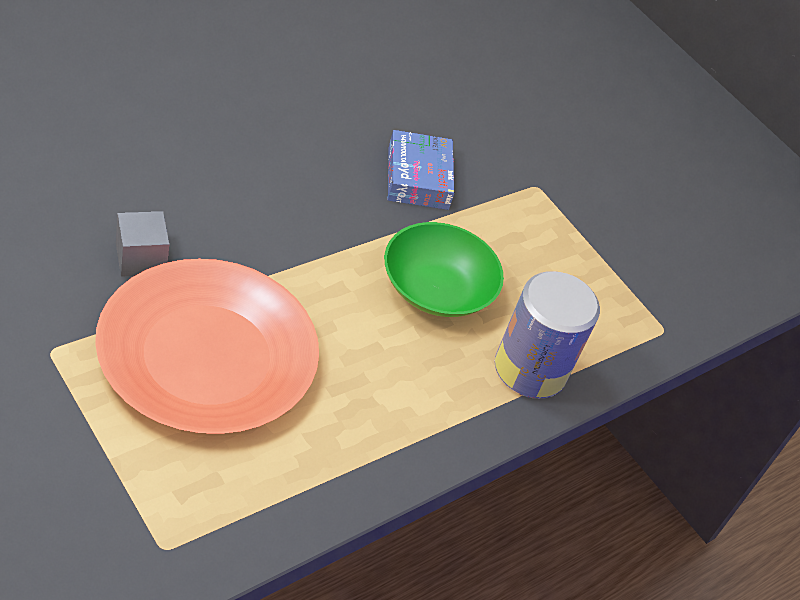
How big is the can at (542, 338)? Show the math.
True size ≈ 12.5 cm
Endpoints: (516, 392), (573, 277)
Size in pixels = √((573 - 516)² + (392 - 277)²) = 128 px
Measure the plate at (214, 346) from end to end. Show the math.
True size ≈ 20.2 cm
Endpoints: (96, 346), (318, 346)
Size in pixels = 318 - 96 = 222 px
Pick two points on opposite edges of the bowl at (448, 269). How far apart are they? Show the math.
True size ≈ 11.8 cm
Endpoints: (386, 269), (502, 269)
Size in pixels = 502 - 386 = 116 px
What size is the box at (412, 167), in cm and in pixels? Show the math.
True size ≈ 7.1 cm
Endpoints: (388, 164), (453, 174)
Size in pixels = √((453 - 388)² + (174 - 164)²) = 66 px
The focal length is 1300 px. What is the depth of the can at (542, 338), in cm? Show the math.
Distance from the camera = focal length · true size / size in pixels = 1300 · 12.5 / 128 = 127.0 cm
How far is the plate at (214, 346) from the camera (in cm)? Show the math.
Distance from the camera = focal length · true size / size in pixels = 1300 · 20.2 / 222 = 118.3 cm
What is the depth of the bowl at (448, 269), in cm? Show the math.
Distance from the camera = focal length · true size / size in pixels = 1300 · 11.8 / 116 = 132.2 cm
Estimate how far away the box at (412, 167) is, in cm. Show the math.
Distance from the camera = focal length · true size / size in pixels = 1300 · 7.1 / 66 = 139.8 cm
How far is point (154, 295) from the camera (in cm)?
122.4
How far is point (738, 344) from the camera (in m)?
1.360
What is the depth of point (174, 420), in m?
1.129
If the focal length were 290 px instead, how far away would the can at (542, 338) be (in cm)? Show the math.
Distance from the camera = focal length · true size / size in pixels = 290 · 12.5 / 128 = 28.3 cm
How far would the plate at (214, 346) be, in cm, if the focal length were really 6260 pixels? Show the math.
Distance from the camera = focal length · true size / size in pixels = 6260 · 20.2 / 222 = 569.6 cm
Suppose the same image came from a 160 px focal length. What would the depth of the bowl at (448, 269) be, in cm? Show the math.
Distance from the camera = focal length · true size / size in pixels = 160 · 11.8 / 116 = 16.3 cm
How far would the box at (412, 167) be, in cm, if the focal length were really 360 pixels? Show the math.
Distance from the camera = focal length · true size / size in pixels = 360 · 7.1 / 66 = 38.7 cm
